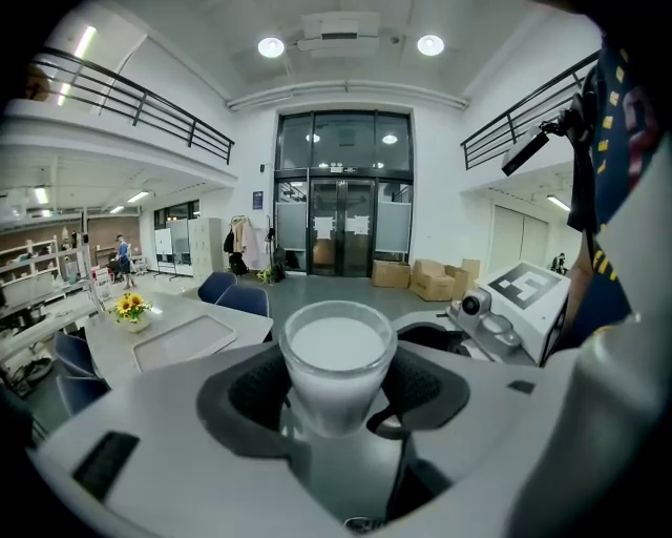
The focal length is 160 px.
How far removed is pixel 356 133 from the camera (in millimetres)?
3409

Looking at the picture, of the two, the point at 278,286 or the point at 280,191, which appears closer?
the point at 278,286

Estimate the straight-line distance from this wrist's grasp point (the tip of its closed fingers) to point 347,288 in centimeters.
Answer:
331.6

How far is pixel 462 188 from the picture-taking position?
310.6 cm

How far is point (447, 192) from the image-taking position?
319.6 centimetres

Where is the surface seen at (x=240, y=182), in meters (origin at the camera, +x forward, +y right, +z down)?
(3.496, -2.475, -2.182)

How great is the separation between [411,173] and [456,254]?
2354mm

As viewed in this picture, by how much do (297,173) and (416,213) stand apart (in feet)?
10.072

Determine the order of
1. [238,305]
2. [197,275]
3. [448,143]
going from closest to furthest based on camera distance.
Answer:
[238,305] → [448,143] → [197,275]

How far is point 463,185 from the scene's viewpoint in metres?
3.088

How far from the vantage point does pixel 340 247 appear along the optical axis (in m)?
3.992

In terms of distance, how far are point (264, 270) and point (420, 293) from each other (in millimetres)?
3449

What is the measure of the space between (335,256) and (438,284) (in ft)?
8.030

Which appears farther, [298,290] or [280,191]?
[280,191]

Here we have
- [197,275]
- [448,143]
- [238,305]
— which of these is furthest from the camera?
[197,275]

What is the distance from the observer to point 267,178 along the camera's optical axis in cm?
345.8

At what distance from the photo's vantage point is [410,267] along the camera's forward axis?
336.2 cm

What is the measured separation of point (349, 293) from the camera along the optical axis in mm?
3119

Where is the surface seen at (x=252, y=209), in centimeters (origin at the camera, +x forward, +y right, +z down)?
(361.7, -210.6, -142.2)

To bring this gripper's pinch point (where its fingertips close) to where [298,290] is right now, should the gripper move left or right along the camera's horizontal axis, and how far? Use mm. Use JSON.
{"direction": "left", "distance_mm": 763}

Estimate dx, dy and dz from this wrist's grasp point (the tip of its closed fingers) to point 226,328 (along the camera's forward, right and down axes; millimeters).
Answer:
(471, -483, 218)

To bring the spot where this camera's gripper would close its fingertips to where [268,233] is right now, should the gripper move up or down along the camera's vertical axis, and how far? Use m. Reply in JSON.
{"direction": "up", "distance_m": 0.781}

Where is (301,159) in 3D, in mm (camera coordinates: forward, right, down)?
(3612, -882, -2767)

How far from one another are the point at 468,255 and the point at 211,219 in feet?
22.139

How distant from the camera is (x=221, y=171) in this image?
2910 mm

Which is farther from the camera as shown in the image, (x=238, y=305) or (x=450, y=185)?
(x=450, y=185)

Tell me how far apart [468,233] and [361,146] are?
353.6 centimetres
